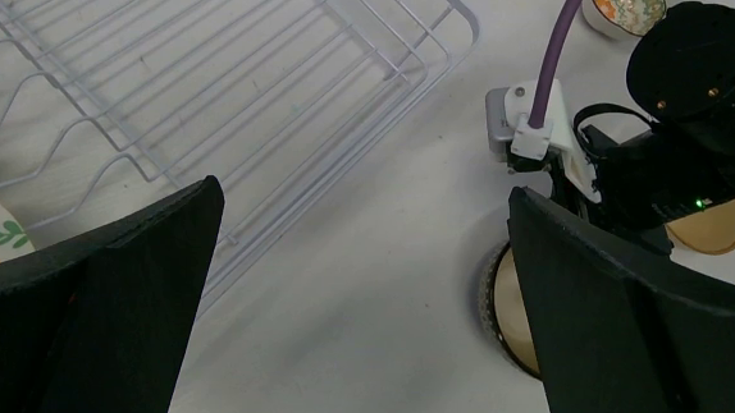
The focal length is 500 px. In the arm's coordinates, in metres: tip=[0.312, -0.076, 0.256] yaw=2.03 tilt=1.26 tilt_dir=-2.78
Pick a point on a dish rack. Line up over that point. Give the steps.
Dish rack: pixel (232, 56)
Where the gripper would land: (279, 273)
Offset right in the image ~ -0.054 m
Offset up in the image ~ 0.168 m
Image right, in the arm's axes = (cos(yaw), sin(yaw)) = (cos(2.03), sin(2.03)) = (-0.443, 0.896)
Image up, in the arm's axes = (-sin(yaw), cos(yaw)) = (-0.896, -0.443)
Move = offset right * image right + offset up * image up = -0.054 * (-0.443, 0.896) + 0.168 * (-0.896, -0.443) = (-0.127, -0.123) m
New position = tip + move = (0.312, -0.076) + (-0.127, -0.123) = (0.185, -0.199) m
Distance to move = sqrt((-0.127)**2 + (-0.123)**2) = 0.177 m
Lined up to begin with (within 0.02 m)? 0.177 >= 0.02, so no
